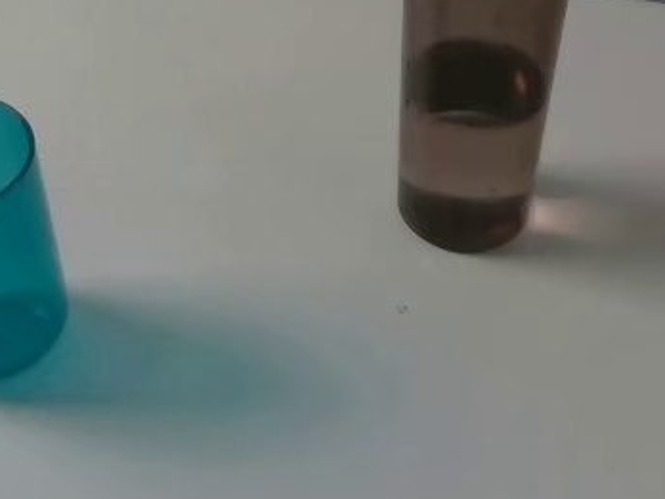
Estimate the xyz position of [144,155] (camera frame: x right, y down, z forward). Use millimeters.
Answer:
(-87, -43, 552)

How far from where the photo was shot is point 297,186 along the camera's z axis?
0.541m

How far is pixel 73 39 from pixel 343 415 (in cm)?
26.9

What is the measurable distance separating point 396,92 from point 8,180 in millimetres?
214

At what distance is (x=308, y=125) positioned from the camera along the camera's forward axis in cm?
57.0

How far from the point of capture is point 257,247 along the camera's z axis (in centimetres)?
51.4

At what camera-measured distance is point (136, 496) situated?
0.428 metres

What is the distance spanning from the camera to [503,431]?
44.7cm

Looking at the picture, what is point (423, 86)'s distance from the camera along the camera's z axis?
0.462 m

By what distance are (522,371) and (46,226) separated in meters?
0.193

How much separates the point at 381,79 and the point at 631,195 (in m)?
0.142

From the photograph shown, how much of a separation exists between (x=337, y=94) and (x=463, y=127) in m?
0.135

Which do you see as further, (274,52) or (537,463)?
(274,52)

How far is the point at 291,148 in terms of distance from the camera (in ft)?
1.834

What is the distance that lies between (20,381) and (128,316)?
0.050 m

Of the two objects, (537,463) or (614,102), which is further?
(614,102)

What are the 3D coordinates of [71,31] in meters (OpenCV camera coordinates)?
(-0.132, -0.111, 0.615)

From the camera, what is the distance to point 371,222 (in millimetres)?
526

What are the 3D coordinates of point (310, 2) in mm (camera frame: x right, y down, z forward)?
(-11, -133, 639)

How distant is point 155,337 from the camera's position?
1.572 ft

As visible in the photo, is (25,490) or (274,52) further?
(274,52)
